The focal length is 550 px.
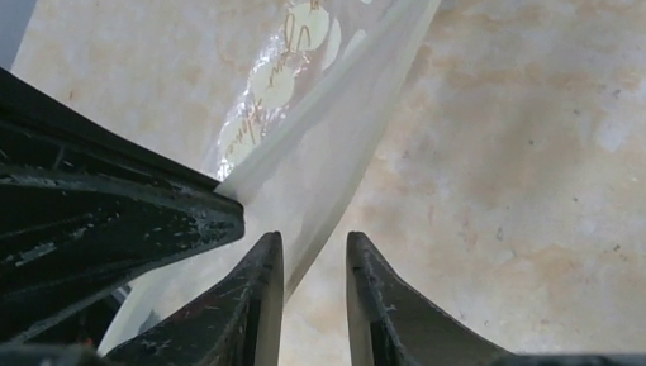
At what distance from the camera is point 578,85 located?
26.8 cm

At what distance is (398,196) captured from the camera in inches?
12.37

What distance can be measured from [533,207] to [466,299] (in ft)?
0.19

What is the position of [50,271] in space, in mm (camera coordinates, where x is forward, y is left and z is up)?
(136, 67, -22)

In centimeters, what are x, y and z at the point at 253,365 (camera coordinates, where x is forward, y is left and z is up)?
(9.3, 1.2, -3.1)

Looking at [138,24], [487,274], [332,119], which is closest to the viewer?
[332,119]

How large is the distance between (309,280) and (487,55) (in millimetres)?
169

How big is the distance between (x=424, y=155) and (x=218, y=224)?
0.608 feet

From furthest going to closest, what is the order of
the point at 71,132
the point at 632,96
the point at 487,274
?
the point at 487,274
the point at 632,96
the point at 71,132

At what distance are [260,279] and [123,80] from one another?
0.40 metres

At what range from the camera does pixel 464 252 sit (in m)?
0.29

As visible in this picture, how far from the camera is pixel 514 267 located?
27.6cm

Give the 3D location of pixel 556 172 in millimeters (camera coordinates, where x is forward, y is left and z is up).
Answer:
(269, -116, 5)

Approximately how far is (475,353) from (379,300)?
2.7 cm

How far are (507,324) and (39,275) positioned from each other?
219mm

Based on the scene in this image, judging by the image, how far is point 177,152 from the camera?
41.7 cm

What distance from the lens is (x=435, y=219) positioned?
30.1cm

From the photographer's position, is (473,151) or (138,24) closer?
(473,151)

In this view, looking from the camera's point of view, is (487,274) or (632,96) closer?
(632,96)

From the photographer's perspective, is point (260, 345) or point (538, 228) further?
point (538, 228)

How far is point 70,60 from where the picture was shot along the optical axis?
0.51 m

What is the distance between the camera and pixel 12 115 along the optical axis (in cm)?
11.5

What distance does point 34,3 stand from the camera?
60.5 centimetres
